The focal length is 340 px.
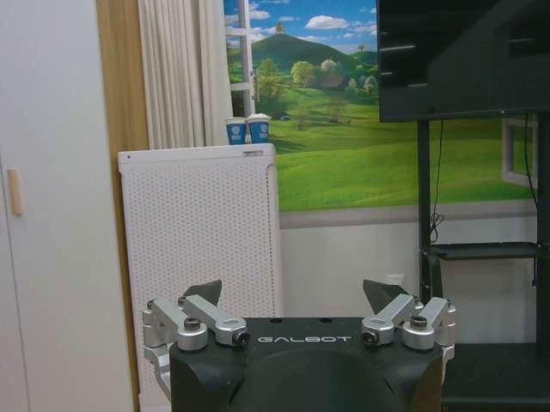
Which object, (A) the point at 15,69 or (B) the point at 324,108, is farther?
(B) the point at 324,108

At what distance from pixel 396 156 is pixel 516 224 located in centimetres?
67.3

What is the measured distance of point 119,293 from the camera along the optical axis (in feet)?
4.056

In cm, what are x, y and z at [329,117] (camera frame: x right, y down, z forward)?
(25.7, -45.3, 162.5)

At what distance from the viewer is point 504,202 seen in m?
1.620

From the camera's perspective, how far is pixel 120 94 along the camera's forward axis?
1293mm

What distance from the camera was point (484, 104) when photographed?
134.7 cm

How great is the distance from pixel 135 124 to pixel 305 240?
93.8 cm

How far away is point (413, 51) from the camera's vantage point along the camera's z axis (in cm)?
134.8

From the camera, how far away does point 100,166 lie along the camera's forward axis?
1193mm

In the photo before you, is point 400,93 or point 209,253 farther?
point 400,93

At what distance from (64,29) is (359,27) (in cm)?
122.0

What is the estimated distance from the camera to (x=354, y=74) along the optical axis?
1.600m

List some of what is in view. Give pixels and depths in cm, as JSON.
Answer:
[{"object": "white perforated box", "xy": [199, 258], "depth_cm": 122.1}]

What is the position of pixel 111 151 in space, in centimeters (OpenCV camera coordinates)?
(-58.7, -21.4, 120.2)

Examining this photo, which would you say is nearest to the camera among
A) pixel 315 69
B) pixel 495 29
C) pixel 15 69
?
pixel 15 69

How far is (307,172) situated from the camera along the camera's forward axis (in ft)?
5.427

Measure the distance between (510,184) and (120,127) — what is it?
1759mm
